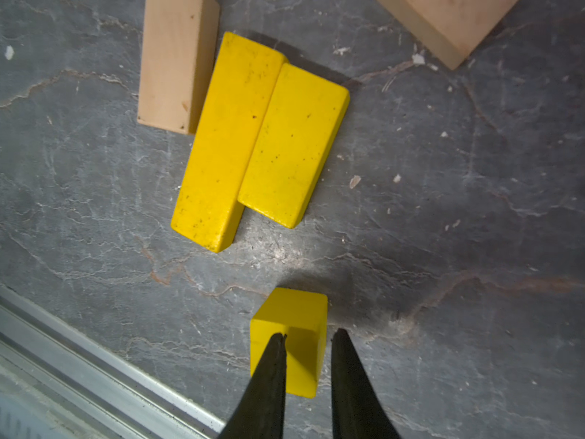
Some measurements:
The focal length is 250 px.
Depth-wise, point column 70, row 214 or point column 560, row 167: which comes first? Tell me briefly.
Should be point column 560, row 167.
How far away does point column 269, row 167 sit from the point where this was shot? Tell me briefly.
About 11.1 centimetres.
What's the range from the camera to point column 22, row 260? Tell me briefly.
Close to 18.7 centimetres.
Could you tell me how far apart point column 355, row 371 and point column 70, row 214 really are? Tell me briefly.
Roughly 19.3 centimetres.
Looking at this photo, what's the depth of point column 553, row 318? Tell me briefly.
10.3 centimetres, roughly.
